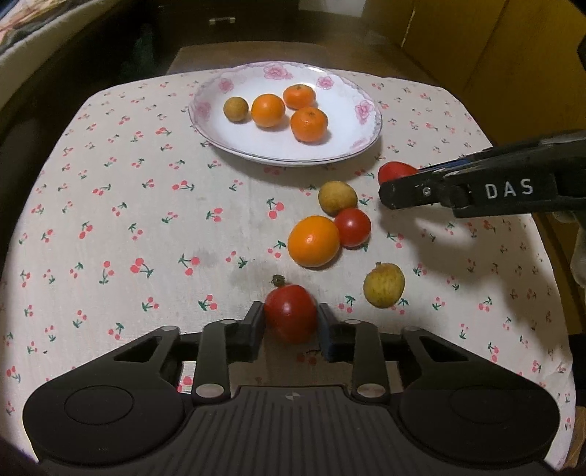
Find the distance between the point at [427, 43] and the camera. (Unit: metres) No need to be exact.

Approx. 0.73 metres

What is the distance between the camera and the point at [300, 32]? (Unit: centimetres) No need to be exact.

Approx. 106 centimetres

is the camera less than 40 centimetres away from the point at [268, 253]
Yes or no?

Yes

